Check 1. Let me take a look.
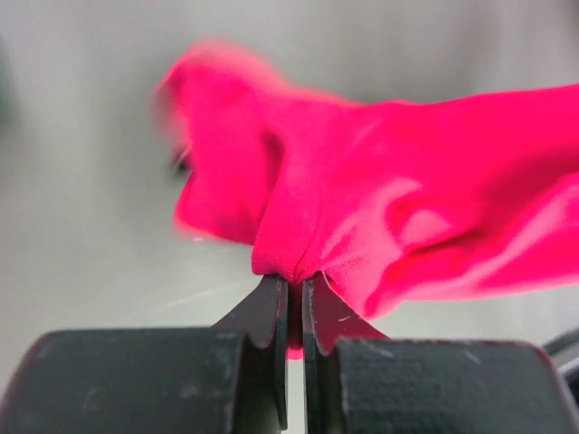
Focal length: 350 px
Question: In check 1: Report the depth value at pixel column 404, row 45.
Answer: 12.6 inches

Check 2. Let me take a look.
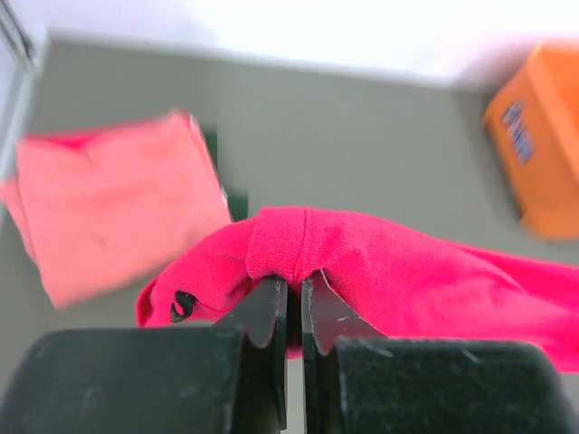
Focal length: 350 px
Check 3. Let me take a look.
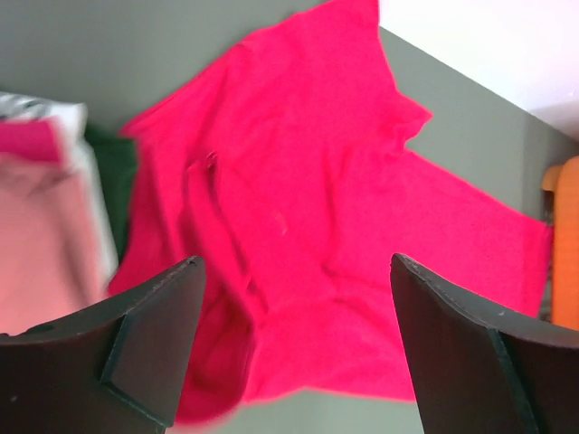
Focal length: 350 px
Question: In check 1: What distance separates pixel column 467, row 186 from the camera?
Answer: 7.2 inches

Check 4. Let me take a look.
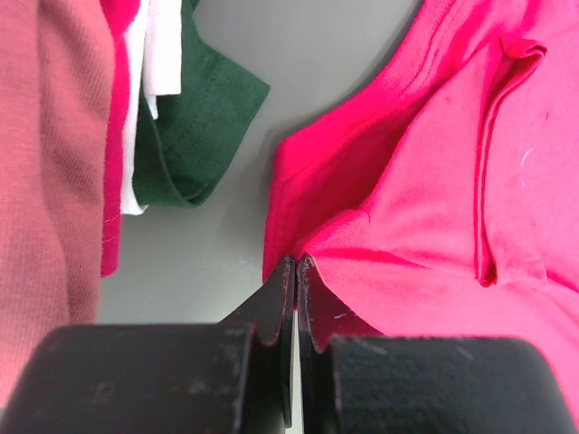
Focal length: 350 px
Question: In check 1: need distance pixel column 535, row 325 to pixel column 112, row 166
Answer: 18.5 inches

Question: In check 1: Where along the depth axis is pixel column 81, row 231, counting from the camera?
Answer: 9.6 inches

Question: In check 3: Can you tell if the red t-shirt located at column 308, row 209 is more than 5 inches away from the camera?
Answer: yep

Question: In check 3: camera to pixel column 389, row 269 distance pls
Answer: 15.3 inches

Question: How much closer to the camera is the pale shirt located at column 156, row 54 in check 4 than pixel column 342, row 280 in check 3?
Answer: 9.3 inches

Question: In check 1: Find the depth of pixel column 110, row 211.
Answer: 9.8 inches

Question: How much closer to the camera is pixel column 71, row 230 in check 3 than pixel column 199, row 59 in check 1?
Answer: 3.4 inches

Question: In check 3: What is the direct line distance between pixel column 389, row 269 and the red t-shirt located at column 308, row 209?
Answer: 4.9 inches

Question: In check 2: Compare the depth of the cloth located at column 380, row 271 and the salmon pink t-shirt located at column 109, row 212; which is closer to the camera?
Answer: the cloth

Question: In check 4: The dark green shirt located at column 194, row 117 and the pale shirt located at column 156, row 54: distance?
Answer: 1.1 inches

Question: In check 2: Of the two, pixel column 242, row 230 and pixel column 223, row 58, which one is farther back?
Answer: pixel column 223, row 58

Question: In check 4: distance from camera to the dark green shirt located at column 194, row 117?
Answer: 5.6 inches

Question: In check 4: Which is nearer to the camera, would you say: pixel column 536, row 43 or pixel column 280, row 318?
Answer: pixel column 280, row 318

